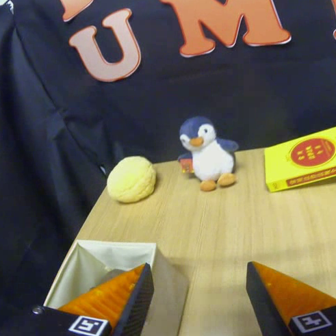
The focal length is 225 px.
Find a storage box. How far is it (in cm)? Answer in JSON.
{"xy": [107, 263], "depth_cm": 43.2}
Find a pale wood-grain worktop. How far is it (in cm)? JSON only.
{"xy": [298, 229], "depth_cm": 45.3}
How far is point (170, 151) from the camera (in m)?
0.972
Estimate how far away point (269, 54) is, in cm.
57.9
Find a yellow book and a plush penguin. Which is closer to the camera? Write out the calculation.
Yellow book: pixel (313, 157), depth ~ 52.8 cm
Plush penguin: pixel (207, 154), depth ~ 62.5 cm
Depths: 52.8 < 62.5
Closer: yellow book
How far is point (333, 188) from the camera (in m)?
0.506
